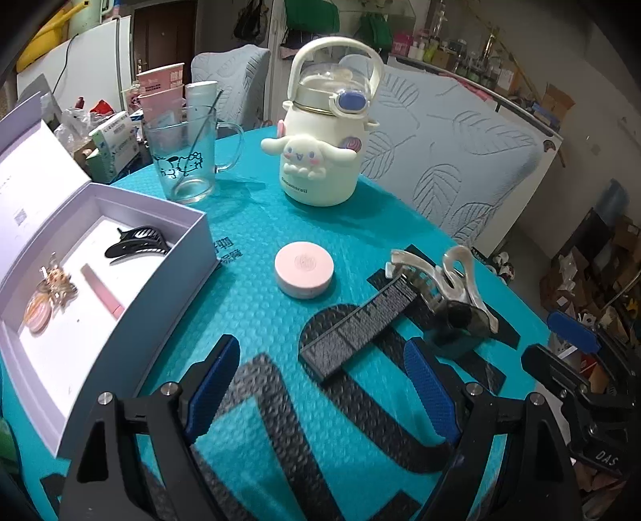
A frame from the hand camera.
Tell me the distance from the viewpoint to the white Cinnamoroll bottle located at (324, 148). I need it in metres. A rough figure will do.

About 0.21 m

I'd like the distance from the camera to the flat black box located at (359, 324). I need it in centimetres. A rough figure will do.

About 18 cm

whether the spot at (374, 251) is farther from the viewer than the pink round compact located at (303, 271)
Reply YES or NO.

YES

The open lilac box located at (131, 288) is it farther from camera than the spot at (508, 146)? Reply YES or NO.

NO

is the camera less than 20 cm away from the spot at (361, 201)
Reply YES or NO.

NO

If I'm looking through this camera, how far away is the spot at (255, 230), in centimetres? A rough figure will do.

About 25 cm

